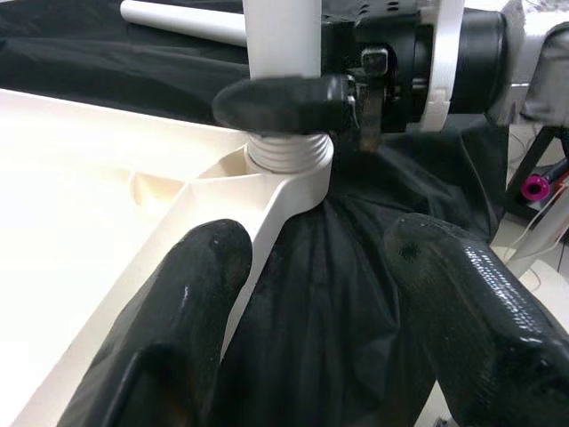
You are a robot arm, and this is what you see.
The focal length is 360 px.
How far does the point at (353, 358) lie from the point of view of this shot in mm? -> around 189 mm
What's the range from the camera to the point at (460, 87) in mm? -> around 158 mm
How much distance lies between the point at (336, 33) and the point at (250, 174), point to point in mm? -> around 85 mm
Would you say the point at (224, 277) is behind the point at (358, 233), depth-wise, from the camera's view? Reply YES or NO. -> NO
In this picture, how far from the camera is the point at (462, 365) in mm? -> around 65 mm
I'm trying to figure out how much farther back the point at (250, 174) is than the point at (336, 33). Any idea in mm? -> around 41 mm
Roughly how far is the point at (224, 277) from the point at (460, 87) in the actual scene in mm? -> around 138 mm
